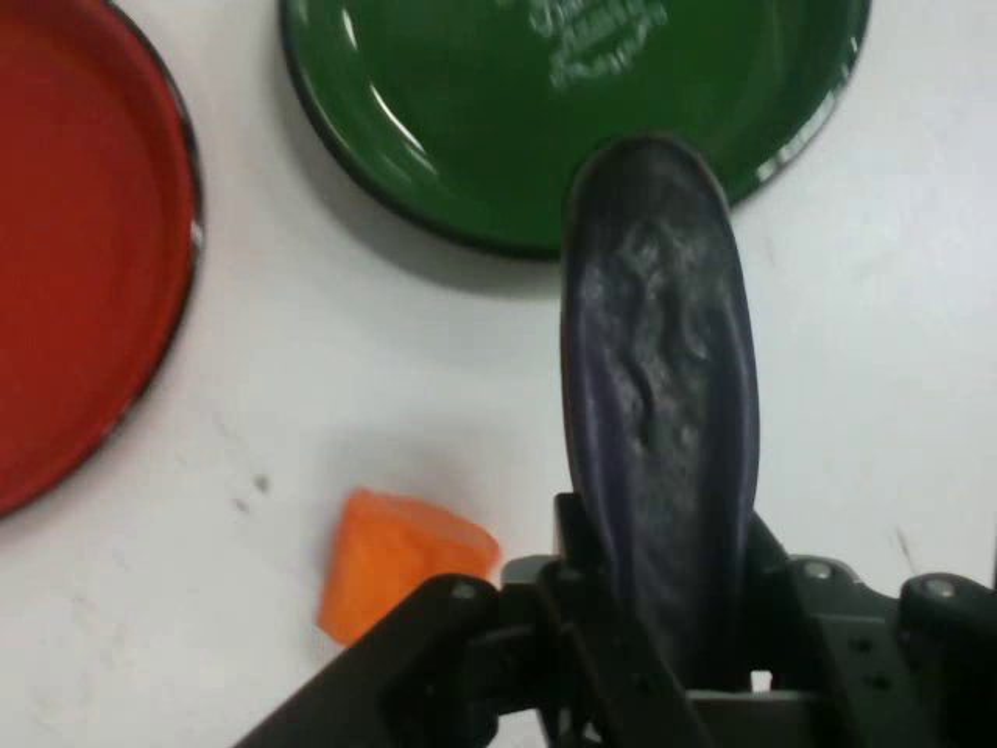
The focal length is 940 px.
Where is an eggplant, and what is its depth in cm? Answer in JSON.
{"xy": [661, 405], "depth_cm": 15.4}
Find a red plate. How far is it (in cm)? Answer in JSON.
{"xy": [72, 248], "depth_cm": 37.9}
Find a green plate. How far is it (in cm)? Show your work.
Pixel: (469, 111)
Edge pixels: (317, 129), (820, 129)
Apparent size = 820 - 317 = 503 px
Real size ≈ 18.3 cm
Depth = focal length * real size / apparent size = 940 * 18.3 / 503 = 34.2 cm
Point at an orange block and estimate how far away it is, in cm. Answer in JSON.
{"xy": [399, 560], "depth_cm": 30.5}
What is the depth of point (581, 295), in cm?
15.8
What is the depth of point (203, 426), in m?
0.368
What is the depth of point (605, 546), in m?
0.148
